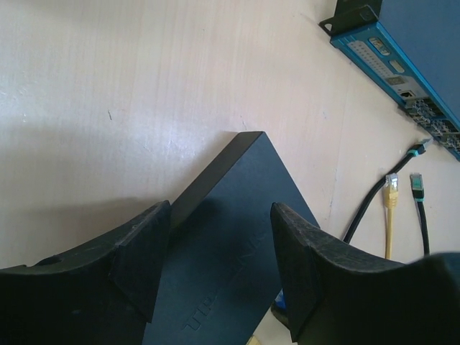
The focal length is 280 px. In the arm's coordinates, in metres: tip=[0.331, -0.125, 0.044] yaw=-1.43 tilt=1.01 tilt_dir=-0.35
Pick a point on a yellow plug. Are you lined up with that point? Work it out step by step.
Yellow plug: pixel (390, 190)
Where the gripper would land if it went straight down: (210, 204)
Error right in the picture ≈ 0.261 m
Error up in the picture ≈ -0.010 m, ignoring height (the point only appears above the landing spot because of the viewpoint)
Picture right, in the arm's axes = (cos(yaw), sin(yaw)) = (cos(-1.43), sin(-1.43)) = (0.140, -0.990)
Picture up, in the arm's axes = (-sin(yaw), cos(yaw)) = (0.990, 0.140)
Move = error right · picture right + error up · picture up = 0.261 · (0.140, -0.990) + (-0.010) · (0.990, 0.140) = (0.027, -0.260) m
New position = tip + move = (0.331, -0.125) + (0.027, -0.260) = (0.358, -0.385) m
Length of the move = √(0.027² + (-0.260)²) = 0.261 m
Lined up (within 0.02 m)? 0.261 ≥ 0.02, so no
